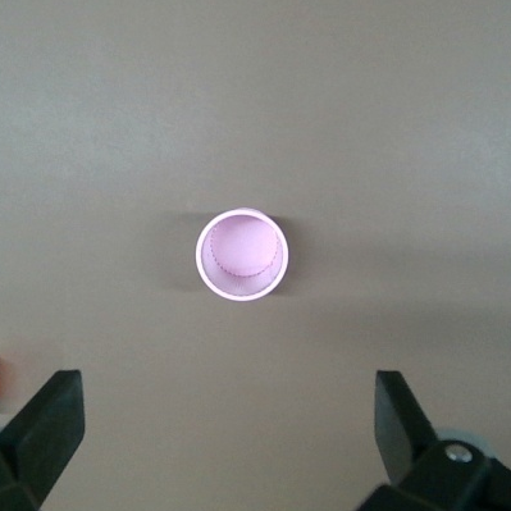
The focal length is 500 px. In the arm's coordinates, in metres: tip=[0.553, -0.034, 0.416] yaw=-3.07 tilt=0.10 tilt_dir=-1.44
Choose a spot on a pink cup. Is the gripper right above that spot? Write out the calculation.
Pink cup: pixel (241, 255)
Going straight down, the gripper lands at: (255, 273)
Gap right in the image ≈ -0.016 m
Gap up in the image ≈ 0.020 m
Image right, in the arm's axes = (cos(yaw), sin(yaw)) = (cos(-3.07), sin(-3.07)) = (-0.997, -0.072)
Image up, in the arm's axes = (-sin(yaw), cos(yaw)) = (0.072, -0.997)
Move = gap right * image right + gap up * image up = -0.016 * (-0.997, -0.072) + 0.020 * (0.072, -0.997) = (0.017, -0.019) m
New position = tip + move = (0.553, -0.034) + (0.017, -0.019) = (0.570, -0.053) m
Length of the move = sqrt(0.017^2 + (-0.019)^2) = 0.025 m
Lined up (within 0.02 m)? 0.025 >= 0.02, so no
